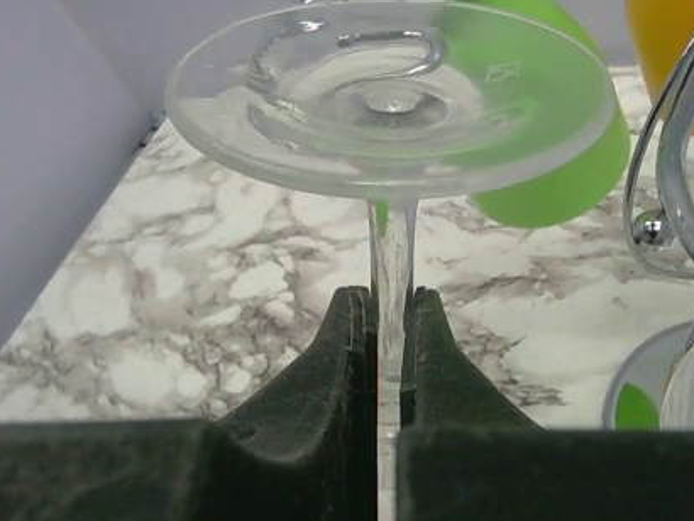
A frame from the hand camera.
**depth of the surface at (39, 286)
A rough figure will do.**
77 centimeters

**depth of the surface at (512, 286)
A rough figure will do.**
49 centimeters

**depth of the surface at (291, 220)
A rough figure will do.**
64 centimeters

**depth of the surface at (662, 242)
A rough figure will do.**
21 centimeters

